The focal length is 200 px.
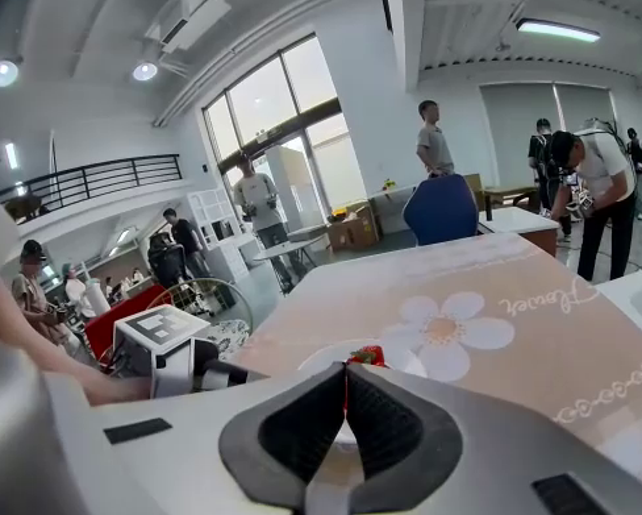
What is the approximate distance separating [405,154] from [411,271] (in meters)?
3.34

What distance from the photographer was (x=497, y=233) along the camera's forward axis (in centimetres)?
41.7

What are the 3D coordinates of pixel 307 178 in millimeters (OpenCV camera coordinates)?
(-278, -1491, 3638)

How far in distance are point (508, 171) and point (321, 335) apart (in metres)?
4.09

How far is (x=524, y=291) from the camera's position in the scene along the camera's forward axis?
210 mm

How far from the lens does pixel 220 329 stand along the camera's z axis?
2.706ft

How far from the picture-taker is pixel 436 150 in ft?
5.28

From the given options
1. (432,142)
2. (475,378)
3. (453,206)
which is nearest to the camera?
(475,378)

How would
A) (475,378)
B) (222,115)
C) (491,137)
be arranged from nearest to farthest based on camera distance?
(475,378)
(491,137)
(222,115)

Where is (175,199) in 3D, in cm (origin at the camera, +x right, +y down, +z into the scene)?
(-373.6, -148.2, 449.8)

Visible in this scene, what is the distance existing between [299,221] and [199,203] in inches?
83.88

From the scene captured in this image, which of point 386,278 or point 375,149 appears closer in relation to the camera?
point 386,278

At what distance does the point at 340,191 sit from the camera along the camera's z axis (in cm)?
387.7

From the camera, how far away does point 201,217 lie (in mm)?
3564

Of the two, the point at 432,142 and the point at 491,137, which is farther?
the point at 491,137

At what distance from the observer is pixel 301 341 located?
327 millimetres

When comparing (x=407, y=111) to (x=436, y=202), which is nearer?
(x=436, y=202)

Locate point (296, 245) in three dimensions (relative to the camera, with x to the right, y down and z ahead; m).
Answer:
(-0.154, -0.075, 1.255)

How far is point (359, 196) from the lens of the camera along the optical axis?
3.74m

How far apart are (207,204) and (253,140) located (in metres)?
1.79

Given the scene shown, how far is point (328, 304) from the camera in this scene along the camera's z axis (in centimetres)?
41.4

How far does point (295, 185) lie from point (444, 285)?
315.2cm

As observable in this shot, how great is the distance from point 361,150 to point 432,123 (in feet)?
5.80
